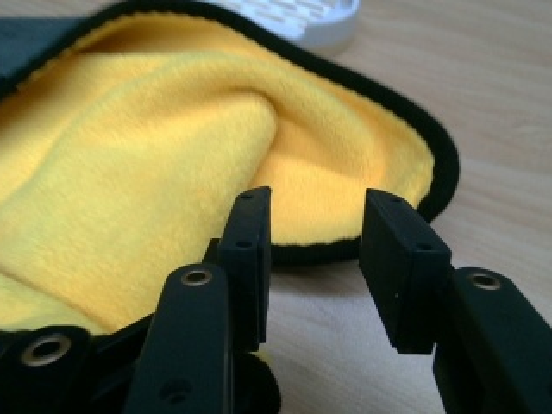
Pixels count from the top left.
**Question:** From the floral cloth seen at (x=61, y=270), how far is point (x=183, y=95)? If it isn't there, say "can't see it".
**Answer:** can't see it

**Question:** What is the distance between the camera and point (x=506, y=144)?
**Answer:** about 7.8 in

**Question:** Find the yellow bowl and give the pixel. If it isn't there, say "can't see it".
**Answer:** can't see it

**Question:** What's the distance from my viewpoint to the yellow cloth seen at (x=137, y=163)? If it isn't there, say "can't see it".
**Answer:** about 6.7 in

